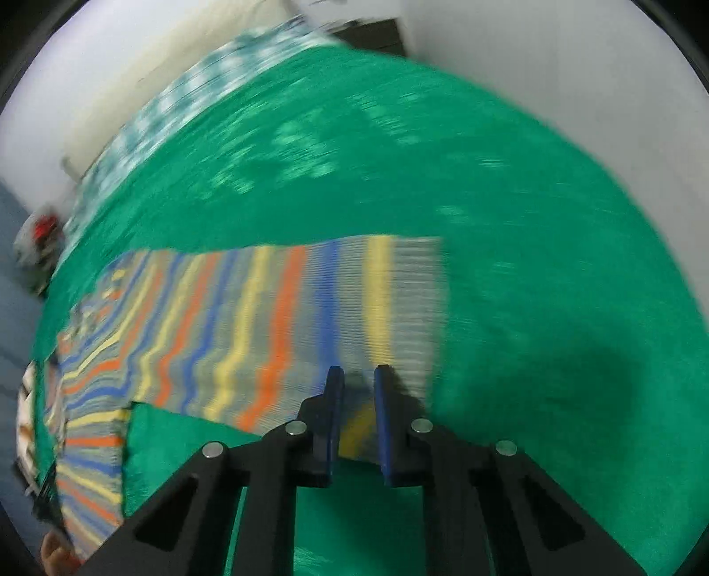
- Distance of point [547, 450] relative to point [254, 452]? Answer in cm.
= 10.4
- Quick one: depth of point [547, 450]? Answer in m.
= 0.075
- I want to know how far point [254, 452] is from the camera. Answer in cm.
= 6.4
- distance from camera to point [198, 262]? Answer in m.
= 0.179
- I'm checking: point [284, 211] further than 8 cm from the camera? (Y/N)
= Y
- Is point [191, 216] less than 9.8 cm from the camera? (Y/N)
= N
